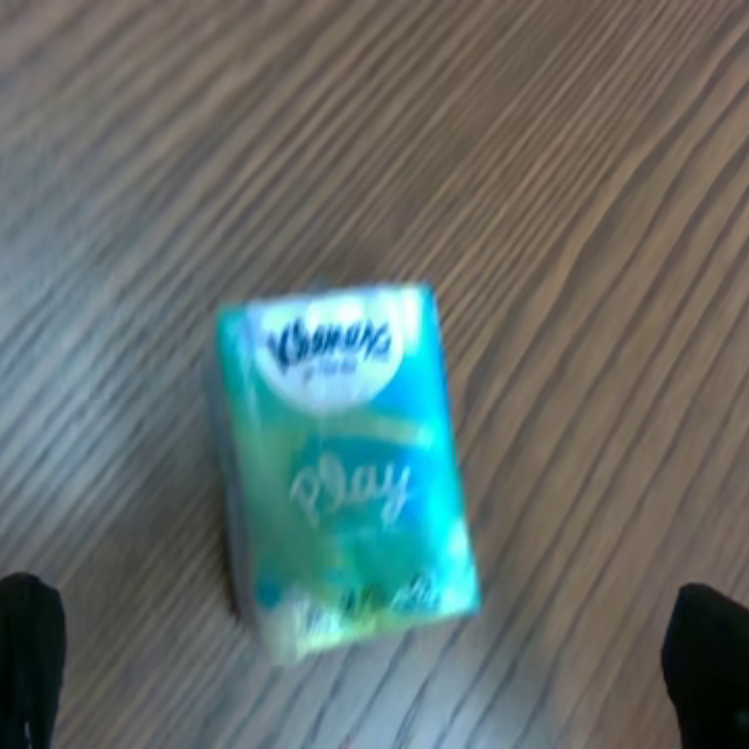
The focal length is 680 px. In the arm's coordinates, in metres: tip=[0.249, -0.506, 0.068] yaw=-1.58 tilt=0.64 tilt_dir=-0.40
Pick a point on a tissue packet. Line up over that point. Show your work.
Tissue packet: at (346, 469)
Where the gripper would land: (297, 572)
Error right in the picture ≈ 0.009 m
Error up in the picture ≈ 0.021 m
Picture right, in the arm's axes = (cos(yaw), sin(yaw)) = (cos(-1.58), sin(-1.58)) = (-0.009, -1.000)
Picture up, in the arm's axes = (-sin(yaw), cos(yaw)) = (1.000, -0.009)
Move = error right * picture right + error up * picture up = 0.009 * (-0.009, -1.000) + 0.021 * (1.000, -0.009) = (0.021, -0.009) m
Target = tip + move = (0.249, -0.506) + (0.021, -0.009) = (0.270, -0.515) m
Distance to move = sqrt(0.021^2 + (-0.009)^2) = 0.023 m
Lined up before moving (within 0.02 m)? 0.023 >= 0.02, so no
